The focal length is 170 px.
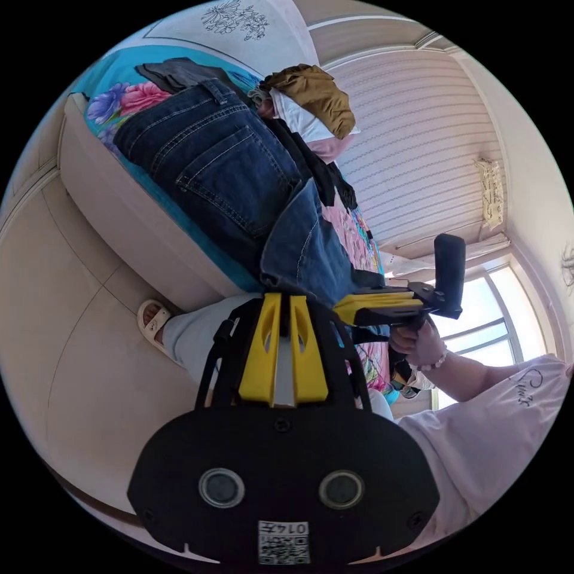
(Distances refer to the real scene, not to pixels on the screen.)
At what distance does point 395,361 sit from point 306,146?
45.40 inches

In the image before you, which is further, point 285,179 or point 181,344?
point 181,344

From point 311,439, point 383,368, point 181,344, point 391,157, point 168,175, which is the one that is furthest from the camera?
point 391,157

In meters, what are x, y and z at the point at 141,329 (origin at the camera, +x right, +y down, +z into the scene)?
(-0.575, 0.142, 0.487)

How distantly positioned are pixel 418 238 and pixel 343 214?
6.997ft

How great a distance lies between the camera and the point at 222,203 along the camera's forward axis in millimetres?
194

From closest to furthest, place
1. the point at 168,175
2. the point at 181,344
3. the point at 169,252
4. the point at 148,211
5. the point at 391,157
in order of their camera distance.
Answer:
the point at 168,175 → the point at 148,211 → the point at 169,252 → the point at 181,344 → the point at 391,157

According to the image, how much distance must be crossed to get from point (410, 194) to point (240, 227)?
2528mm

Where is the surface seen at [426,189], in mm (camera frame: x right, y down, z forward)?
(1801, -1376, 1535)

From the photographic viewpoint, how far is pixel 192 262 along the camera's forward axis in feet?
0.922

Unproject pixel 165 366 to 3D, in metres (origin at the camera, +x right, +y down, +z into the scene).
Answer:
(-0.515, 0.303, 0.544)

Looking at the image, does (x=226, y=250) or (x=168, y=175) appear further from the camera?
(x=226, y=250)

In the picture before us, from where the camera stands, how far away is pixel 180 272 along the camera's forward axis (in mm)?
334

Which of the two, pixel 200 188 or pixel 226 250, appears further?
pixel 226 250

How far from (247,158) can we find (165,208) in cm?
14.8

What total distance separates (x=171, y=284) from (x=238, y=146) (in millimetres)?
398

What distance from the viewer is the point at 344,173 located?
1783 millimetres

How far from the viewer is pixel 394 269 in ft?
7.581

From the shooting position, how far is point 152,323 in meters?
0.505

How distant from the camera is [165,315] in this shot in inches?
21.62

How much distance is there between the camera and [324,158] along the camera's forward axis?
0.548 metres

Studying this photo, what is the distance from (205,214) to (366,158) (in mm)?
2323

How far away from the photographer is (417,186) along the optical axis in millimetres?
1561
